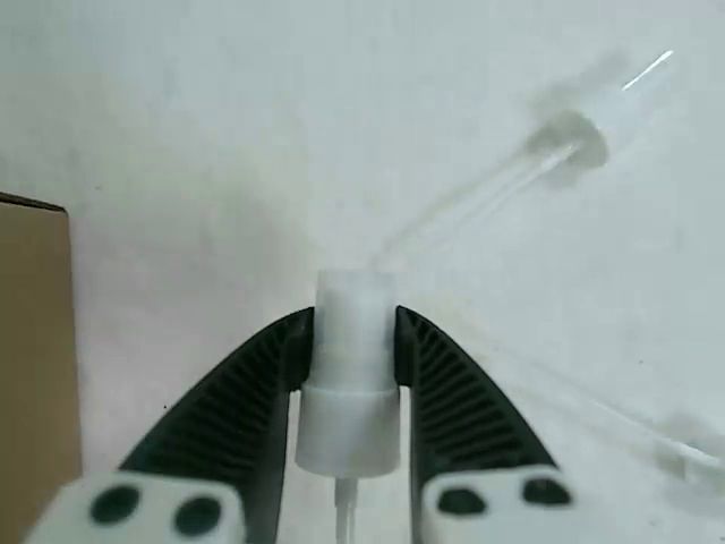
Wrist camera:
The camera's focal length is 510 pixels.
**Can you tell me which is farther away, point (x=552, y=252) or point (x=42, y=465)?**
point (x=552, y=252)

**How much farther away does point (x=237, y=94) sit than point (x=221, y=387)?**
approximately 3.2 inches

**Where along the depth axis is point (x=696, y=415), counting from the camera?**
approximately 7.7 inches

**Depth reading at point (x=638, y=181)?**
approximately 7.7 inches

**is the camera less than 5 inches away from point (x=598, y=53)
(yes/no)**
no

